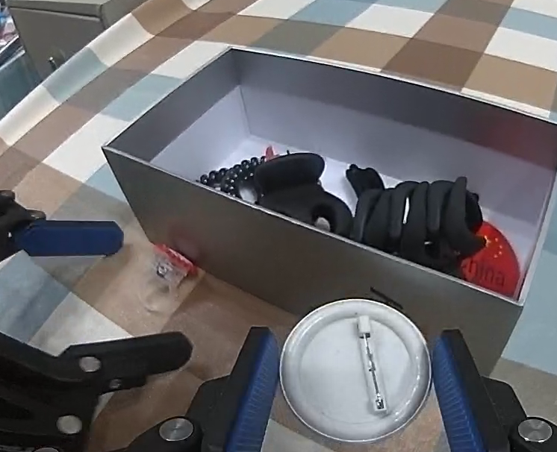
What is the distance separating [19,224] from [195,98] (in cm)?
11.2

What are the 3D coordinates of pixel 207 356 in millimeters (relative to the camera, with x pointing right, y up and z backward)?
(-32, -56, -192)

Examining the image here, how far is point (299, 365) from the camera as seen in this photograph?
122mm

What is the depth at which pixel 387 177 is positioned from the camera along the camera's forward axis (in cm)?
24.1

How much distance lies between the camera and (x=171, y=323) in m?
0.206

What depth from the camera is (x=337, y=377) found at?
0.393 feet

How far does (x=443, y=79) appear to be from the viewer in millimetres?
306

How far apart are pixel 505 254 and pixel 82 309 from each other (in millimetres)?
207

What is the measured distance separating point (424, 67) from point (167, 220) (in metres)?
0.228

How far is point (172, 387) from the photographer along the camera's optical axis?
184 mm

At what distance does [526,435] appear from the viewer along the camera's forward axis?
6.7cm

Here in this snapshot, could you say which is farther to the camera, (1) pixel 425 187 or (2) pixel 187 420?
(1) pixel 425 187

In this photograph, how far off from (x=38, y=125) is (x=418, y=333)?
1.215 feet

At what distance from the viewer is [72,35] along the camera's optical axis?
0.515 meters

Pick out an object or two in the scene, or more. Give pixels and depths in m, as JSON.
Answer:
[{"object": "round white badge", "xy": [357, 371], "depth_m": 0.120}]

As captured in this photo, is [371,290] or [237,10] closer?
[371,290]

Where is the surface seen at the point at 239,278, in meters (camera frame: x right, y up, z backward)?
(-0.018, -0.023, -0.205)

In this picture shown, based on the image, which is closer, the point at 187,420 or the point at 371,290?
the point at 187,420
